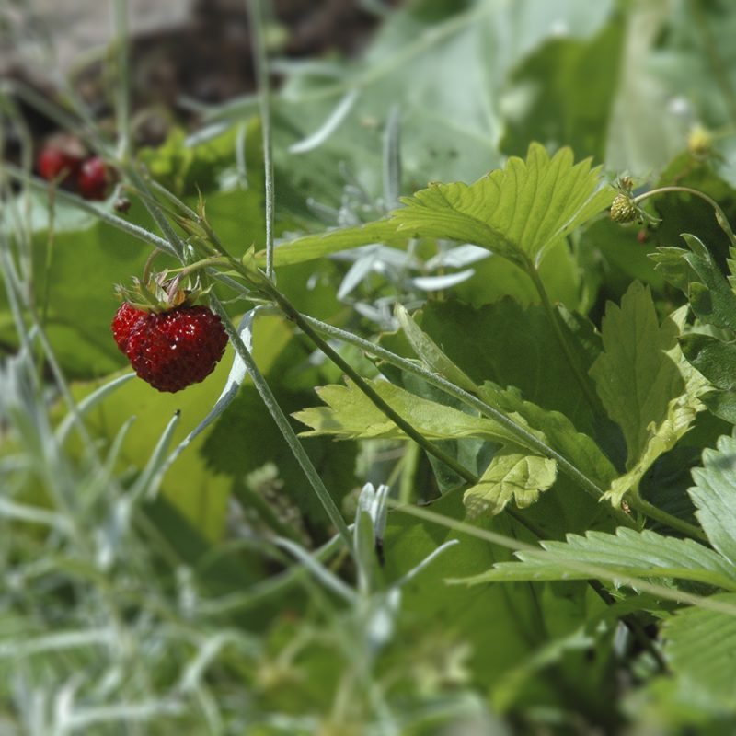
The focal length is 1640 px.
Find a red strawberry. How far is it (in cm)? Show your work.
Position in the image: (170, 344)
Edge pixels: (113, 335), (224, 351)
Apparent size = sqrt((224 - 113)**2 + (351 - 335)**2) = 112 px
Physical size ~ 1.4 cm
Distance from the camera = focal length * physical size / apparent size = 1640 * 1.4 / 112 = 20.5 cm
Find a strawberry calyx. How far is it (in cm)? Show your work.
Position in the image: (159, 293)
Edge pixels: (117, 293), (209, 290)
Apparent size = sqrt((209 - 117)**2 + (293 - 290)**2) = 92 px
Physical size ~ 1.2 cm
Distance from the camera = focal length * physical size / apparent size = 1640 * 1.2 / 92 = 21.4 cm
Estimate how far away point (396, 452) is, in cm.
26.0
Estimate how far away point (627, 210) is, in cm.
21.6
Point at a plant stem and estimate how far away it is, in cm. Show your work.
Position in the image: (474, 405)
Edge pixels: (303, 316), (631, 521)
Apparent size = sqrt((631 - 303)**2 + (521 - 316)**2) = 387 px
Physical size ~ 4.9 cm
Distance from the camera = focal length * physical size / apparent size = 1640 * 4.9 / 387 = 20.8 cm
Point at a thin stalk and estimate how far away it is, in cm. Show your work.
Position in the image: (283, 424)
Edge pixels: (212, 293), (351, 547)
Apparent size = sqrt((351 - 212)**2 + (547 - 293)**2) = 290 px
Physical size ~ 3.6 cm
Distance from the camera = focal length * physical size / apparent size = 1640 * 3.6 / 290 = 20.4 cm
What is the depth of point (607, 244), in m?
0.248
